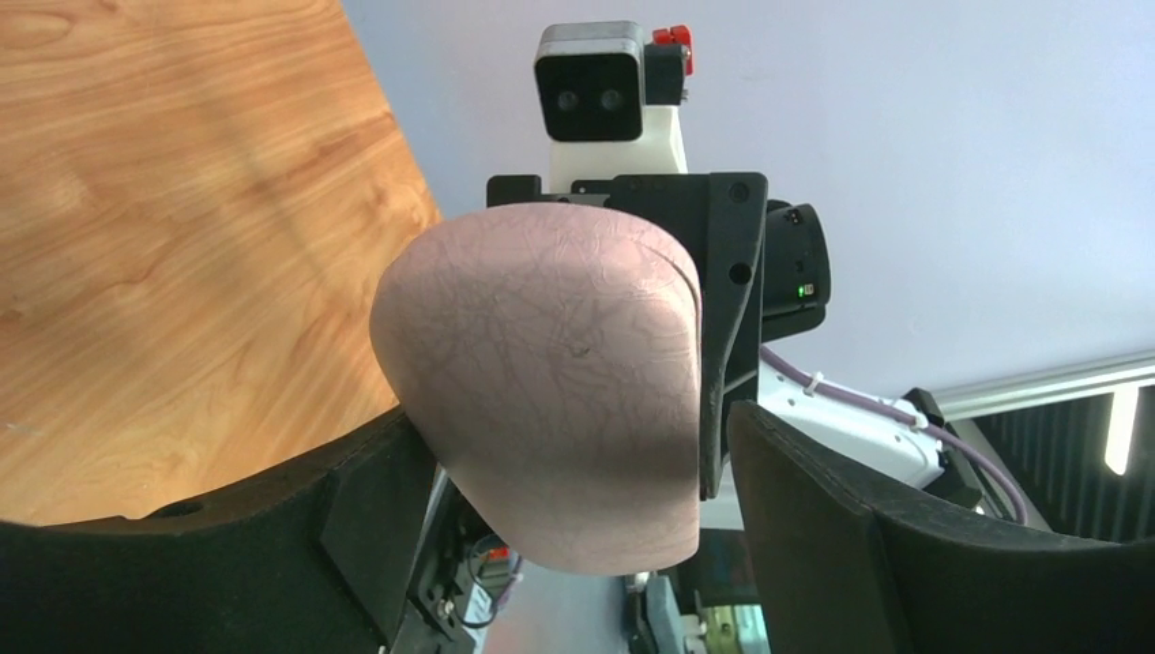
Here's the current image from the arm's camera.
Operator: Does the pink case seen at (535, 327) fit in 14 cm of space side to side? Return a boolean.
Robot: true
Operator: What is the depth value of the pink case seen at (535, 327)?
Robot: ~10.0 cm
